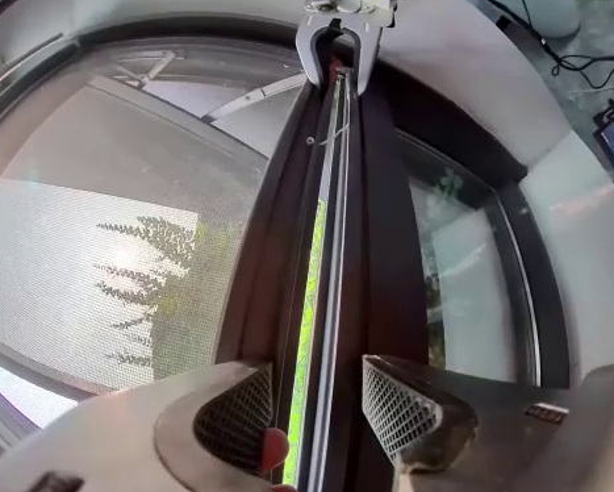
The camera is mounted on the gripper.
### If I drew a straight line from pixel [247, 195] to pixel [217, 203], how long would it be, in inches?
around 3.7in

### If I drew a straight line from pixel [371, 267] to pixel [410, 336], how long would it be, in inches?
around 2.5in

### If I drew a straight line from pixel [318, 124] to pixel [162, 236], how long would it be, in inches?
around 16.3in

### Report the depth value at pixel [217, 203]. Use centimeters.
around 50.6cm

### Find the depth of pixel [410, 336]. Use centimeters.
around 13.7cm

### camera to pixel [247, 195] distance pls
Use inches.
around 22.3in

